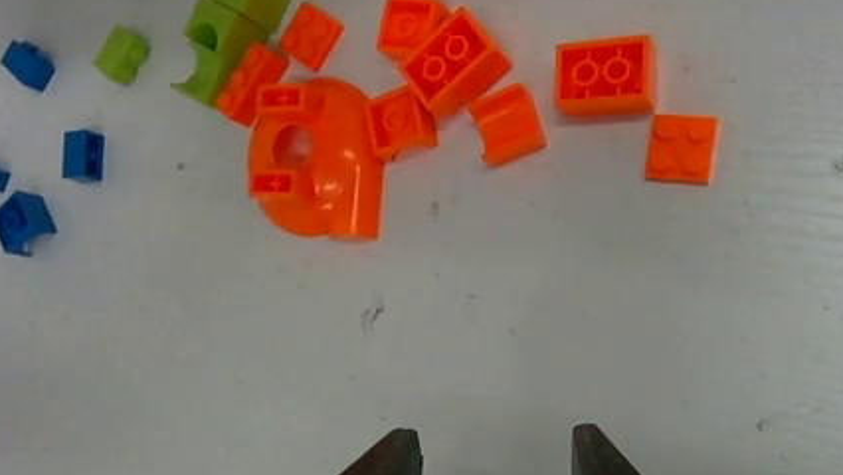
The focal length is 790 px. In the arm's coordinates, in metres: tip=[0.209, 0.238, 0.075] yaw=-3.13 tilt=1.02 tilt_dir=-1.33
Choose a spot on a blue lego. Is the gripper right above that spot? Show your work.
Blue lego: pixel (18, 218)
Where the gripper would land: (579, 437)
Error right in the picture ~ -0.191 m
Error up in the picture ~ 0.074 m
Picture right, in the arm's axes = (cos(yaw), sin(yaw)) = (cos(-3.13), sin(-3.13)) = (-1.000, -0.012)
Picture up, in the arm's axes = (-sin(yaw), cos(yaw)) = (0.012, -1.000)
Move = error right * picture right + error up * picture up = -0.191 * (-1.000, -0.012) + 0.074 * (0.012, -1.000) = (0.192, -0.072) m
New position = tip + move = (0.209, 0.238) + (0.192, -0.072) = (0.401, 0.166) m
Length of the move = sqrt(0.192**2 + (-0.072)**2) = 0.205 m
Lined up (within 0.02 m)? 0.205 >= 0.02, so no
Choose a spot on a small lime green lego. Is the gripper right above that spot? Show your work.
Small lime green lego: pixel (125, 50)
Where the gripper would land: (579, 437)
Error right in the picture ~ -0.146 m
Error up in the picture ~ 0.126 m
Picture right, in the arm's axes = (cos(yaw), sin(yaw)) = (cos(-3.13), sin(-3.13)) = (-1.000, -0.012)
Picture up, in the arm's axes = (-sin(yaw), cos(yaw)) = (0.012, -1.000)
Move = error right * picture right + error up * picture up = -0.146 * (-1.000, -0.012) + 0.126 * (0.012, -1.000) = (0.148, -0.124) m
New position = tip + move = (0.209, 0.238) + (0.148, -0.124) = (0.357, 0.114) m
Length of the move = sqrt(0.148**2 + (-0.124)**2) = 0.193 m
Lined up (within 0.02 m)? 0.193 >= 0.02, so no
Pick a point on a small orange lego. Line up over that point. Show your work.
Small orange lego: pixel (683, 139)
Where the gripper would land: (579, 437)
Error right in the picture ~ 0.030 m
Error up in the picture ~ 0.072 m
Picture right, in the arm's axes = (cos(yaw), sin(yaw)) = (cos(-3.13), sin(-3.13)) = (-1.000, -0.012)
Picture up, in the arm's axes = (-sin(yaw), cos(yaw)) = (0.012, -1.000)
Move = error right * picture right + error up * picture up = 0.030 * (-1.000, -0.012) + 0.072 * (0.012, -1.000) = (-0.029, -0.072) m
New position = tip + move = (0.209, 0.238) + (-0.029, -0.072) = (0.180, 0.166) m
Length of the move = sqrt((-0.029)**2 + (-0.072)**2) = 0.078 m
Lined up to begin with (within 0.02 m)? 0.078 >= 0.02, so no
